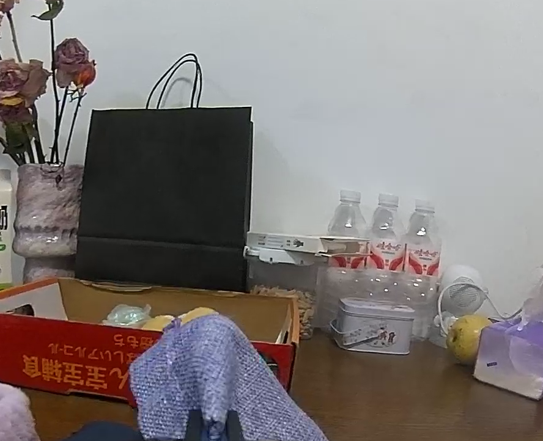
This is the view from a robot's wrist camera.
Q1. Compare the depth of point (313,291) and point (163,54); which is closer to the camera?
A1. point (313,291)

Q2. Find the distance between point (347,295) and the camera. Answer in millimetres.
A2. About 689 millimetres.

Q3. Compare the depth of point (69,287) and point (180,41). Which is farther?
A3. Point (180,41) is farther.

Q4. Determine the distance from point (347,295) to point (507,212). Answer in millimetres.
A4. The distance is about 337 millimetres.

Q5. What depth would a depth sensor at the camera report for point (507,212), in millimetres?
A5. Point (507,212) sits about 735 millimetres away.

